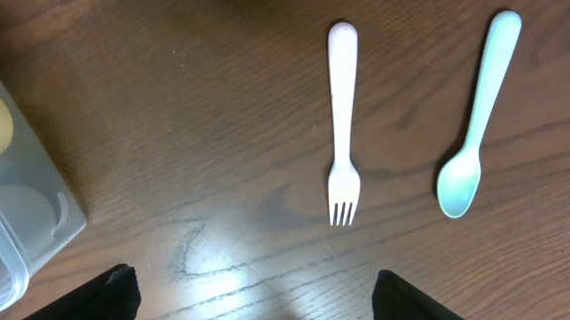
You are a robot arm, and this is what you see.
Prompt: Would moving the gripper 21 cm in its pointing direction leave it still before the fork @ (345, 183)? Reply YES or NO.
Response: NO

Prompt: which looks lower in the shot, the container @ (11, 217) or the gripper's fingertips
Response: the gripper's fingertips

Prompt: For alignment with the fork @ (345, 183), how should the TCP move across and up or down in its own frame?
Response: 7.4 cm to the right, then 4.0 cm down

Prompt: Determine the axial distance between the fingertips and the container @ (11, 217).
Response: roughly 8.5 cm

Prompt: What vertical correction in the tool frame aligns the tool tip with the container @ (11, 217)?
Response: 2.8 cm down

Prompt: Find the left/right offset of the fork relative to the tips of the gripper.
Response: 7.4 cm to the right

